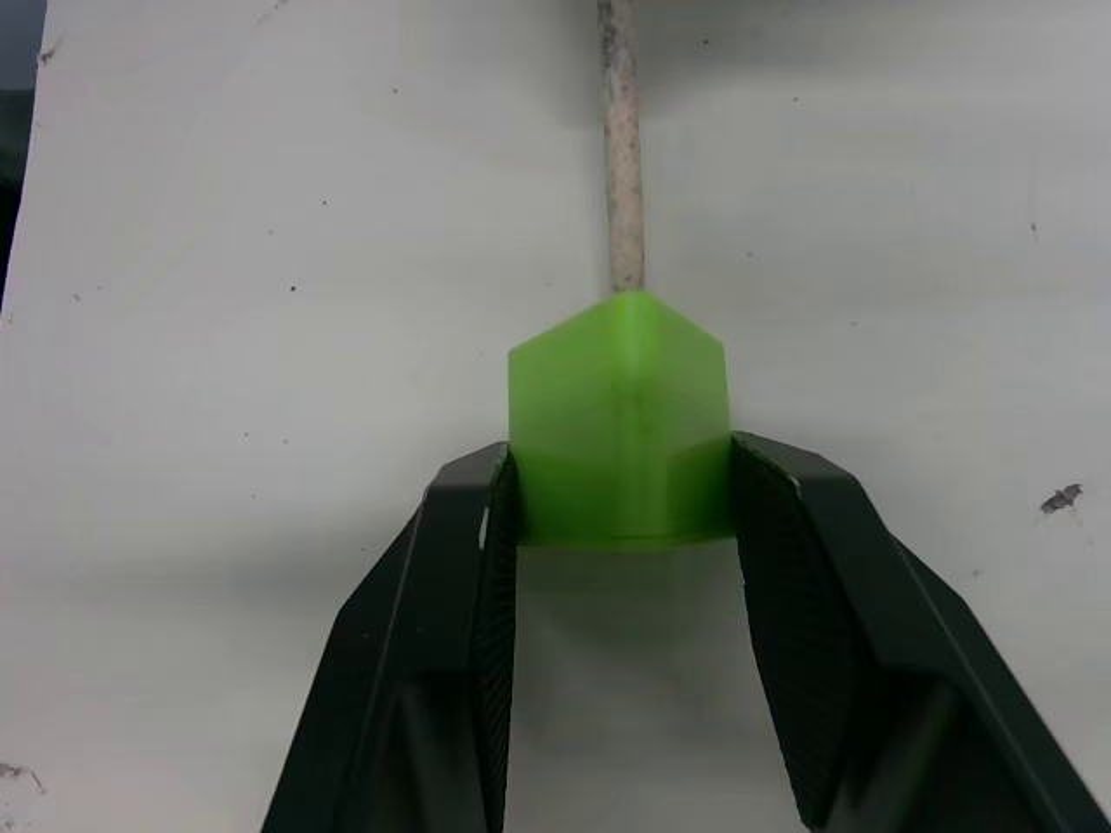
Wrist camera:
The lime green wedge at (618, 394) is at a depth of 7.8 centimetres.
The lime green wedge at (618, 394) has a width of 3.0 centimetres.
